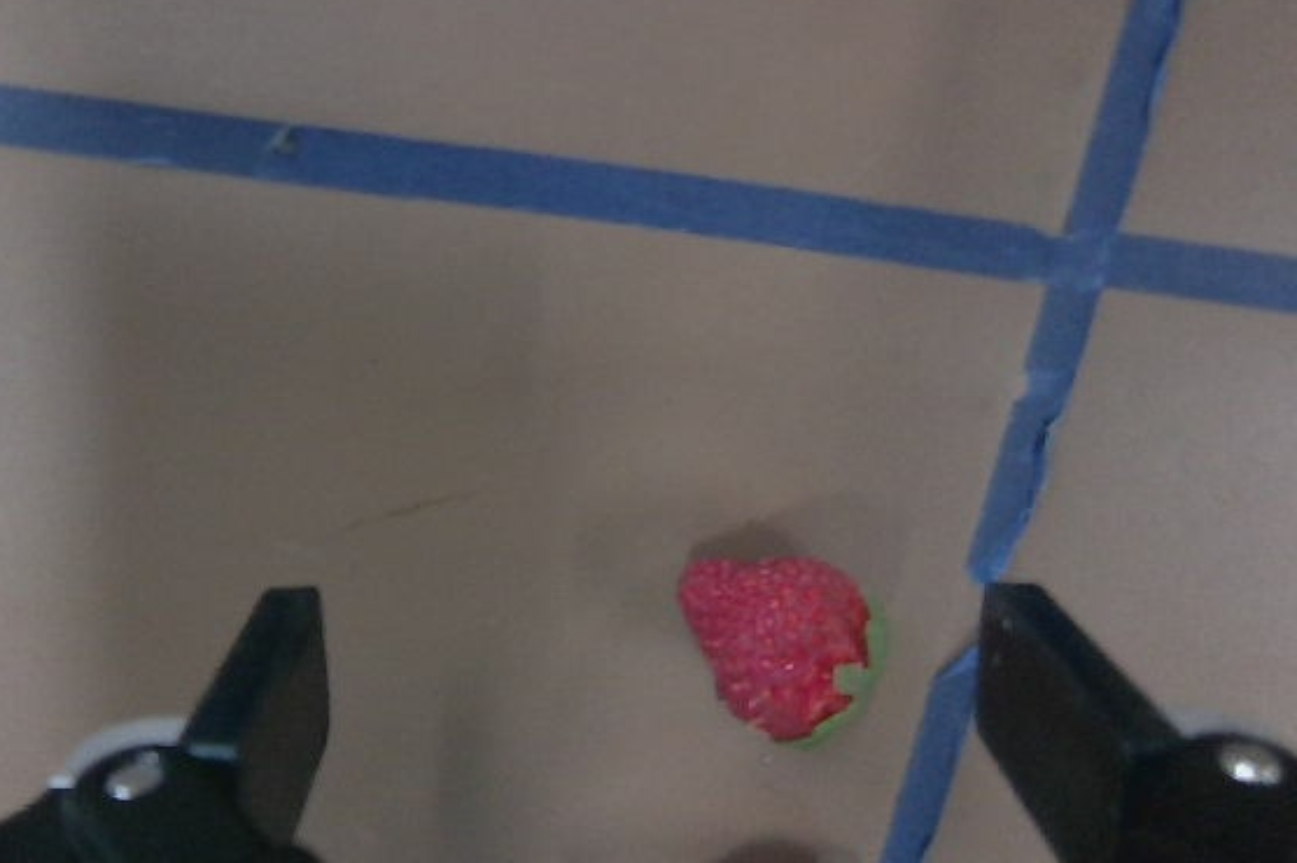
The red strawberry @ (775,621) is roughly 2.8 centimeters across.
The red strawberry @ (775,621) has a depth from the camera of 18.2 centimeters.
